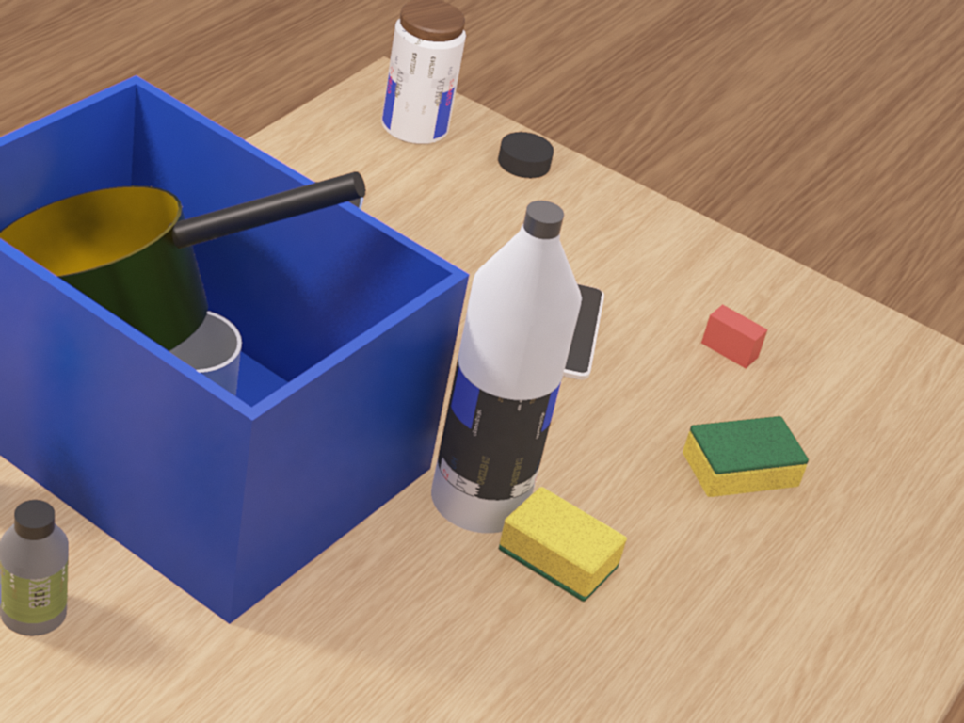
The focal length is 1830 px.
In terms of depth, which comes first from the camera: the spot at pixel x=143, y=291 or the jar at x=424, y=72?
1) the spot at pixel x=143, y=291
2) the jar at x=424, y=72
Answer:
1) the spot at pixel x=143, y=291
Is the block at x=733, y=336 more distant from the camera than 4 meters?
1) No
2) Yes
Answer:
1) No
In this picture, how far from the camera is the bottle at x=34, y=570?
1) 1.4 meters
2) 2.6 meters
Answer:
1) 1.4 meters
